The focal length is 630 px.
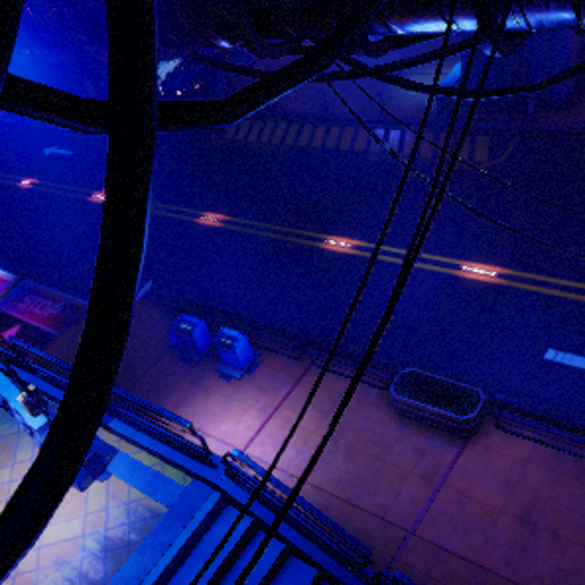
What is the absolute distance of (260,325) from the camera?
61.8 ft

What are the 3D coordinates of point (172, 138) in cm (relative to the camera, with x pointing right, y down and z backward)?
(-643, -778, -3345)

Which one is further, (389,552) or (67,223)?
(67,223)

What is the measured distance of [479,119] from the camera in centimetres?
2664

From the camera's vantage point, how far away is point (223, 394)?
1853cm

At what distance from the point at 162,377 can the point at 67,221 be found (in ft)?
43.8

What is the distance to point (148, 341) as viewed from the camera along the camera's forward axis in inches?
835

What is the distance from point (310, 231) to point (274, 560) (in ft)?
50.5

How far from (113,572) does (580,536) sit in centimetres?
953

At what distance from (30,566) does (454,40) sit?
30.5 m

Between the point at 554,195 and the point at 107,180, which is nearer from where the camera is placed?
the point at 107,180

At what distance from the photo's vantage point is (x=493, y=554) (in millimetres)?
13271

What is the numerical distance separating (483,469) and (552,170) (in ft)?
41.4

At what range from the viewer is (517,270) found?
65.6 ft

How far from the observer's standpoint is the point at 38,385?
1362 cm

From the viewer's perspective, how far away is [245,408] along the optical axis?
58.8 ft

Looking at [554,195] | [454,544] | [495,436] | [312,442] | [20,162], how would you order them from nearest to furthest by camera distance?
[454,544] < [495,436] < [312,442] < [554,195] < [20,162]

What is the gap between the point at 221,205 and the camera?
1070 inches

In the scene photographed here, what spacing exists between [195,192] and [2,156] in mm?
16712

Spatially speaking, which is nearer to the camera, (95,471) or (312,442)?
(95,471)

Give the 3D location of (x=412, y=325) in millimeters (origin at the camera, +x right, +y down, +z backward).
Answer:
(3462, 1115, -19213)

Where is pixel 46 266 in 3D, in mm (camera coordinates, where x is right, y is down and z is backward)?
(-10904, -1032, -27014)

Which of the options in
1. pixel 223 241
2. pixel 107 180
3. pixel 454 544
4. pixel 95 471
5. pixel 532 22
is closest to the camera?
pixel 107 180
